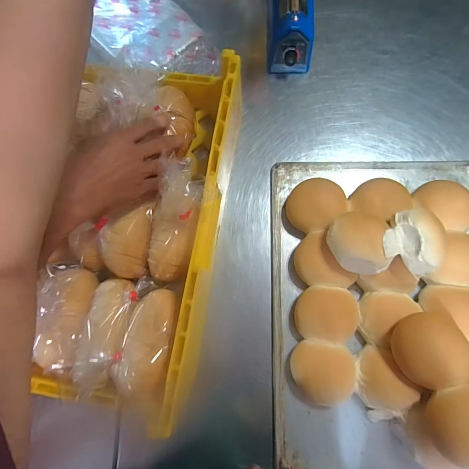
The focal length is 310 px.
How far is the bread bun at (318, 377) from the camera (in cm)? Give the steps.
Opposite edges: (290, 371), (356, 371)
Actual span ≈ 9.1 cm
Apparent span = 356 - 290 = 66 px
Distance from the camera = focal length * actual span / apparent span = 310 * 9.1 / 66 = 42.7 cm
